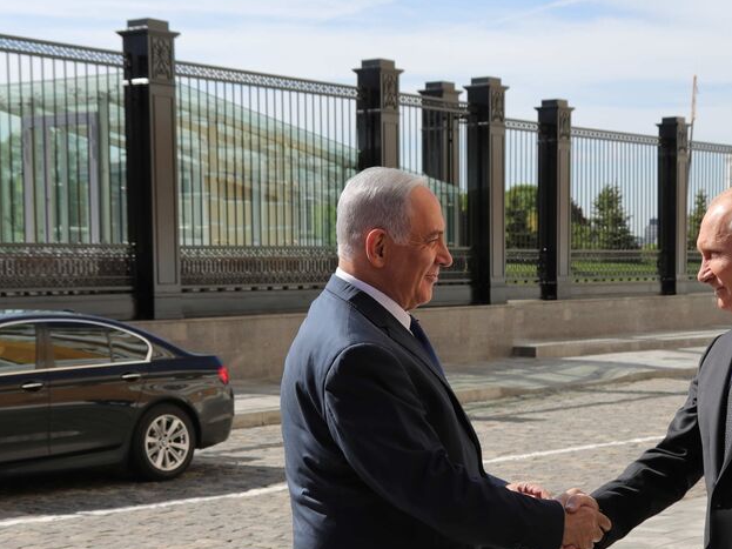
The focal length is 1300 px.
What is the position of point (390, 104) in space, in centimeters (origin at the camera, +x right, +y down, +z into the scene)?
(37, -252, 1947)

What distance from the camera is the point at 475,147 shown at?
69.9 ft

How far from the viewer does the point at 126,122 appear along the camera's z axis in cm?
1675

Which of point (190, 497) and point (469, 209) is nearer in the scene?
point (190, 497)

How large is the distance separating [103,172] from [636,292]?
1164 centimetres

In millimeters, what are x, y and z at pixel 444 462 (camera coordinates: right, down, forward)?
(155, 370, 2548)

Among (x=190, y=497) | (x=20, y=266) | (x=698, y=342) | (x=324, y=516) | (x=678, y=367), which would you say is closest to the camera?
(x=324, y=516)

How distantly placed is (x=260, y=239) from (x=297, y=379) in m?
15.5

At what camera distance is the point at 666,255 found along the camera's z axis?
2530 centimetres

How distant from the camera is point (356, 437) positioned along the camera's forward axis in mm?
2567

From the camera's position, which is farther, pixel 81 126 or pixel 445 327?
pixel 445 327

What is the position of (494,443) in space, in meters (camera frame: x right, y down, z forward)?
(1.17, 1.55, 11.84)

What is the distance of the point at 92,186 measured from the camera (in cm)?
1643

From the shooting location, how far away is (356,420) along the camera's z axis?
257cm

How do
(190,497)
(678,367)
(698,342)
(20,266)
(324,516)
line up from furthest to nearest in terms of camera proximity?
(698,342), (678,367), (20,266), (190,497), (324,516)

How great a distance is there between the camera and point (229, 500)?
9.34 metres

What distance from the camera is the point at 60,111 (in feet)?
52.8

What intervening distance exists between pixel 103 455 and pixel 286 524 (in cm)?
234

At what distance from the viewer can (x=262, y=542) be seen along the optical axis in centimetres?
776

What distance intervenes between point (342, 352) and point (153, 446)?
798 cm

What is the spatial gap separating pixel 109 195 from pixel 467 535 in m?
14.5

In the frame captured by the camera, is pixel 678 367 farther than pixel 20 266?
Yes

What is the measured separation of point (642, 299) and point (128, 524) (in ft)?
57.0
